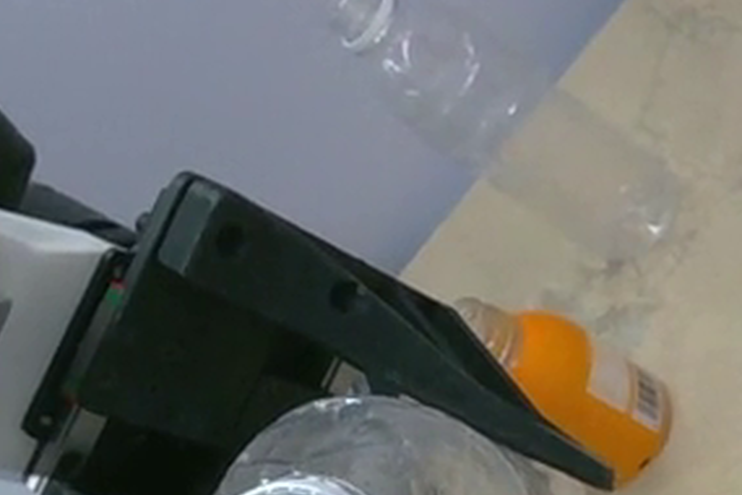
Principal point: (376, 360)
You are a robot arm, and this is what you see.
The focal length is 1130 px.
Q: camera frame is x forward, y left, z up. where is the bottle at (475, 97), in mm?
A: 542, -47, 126
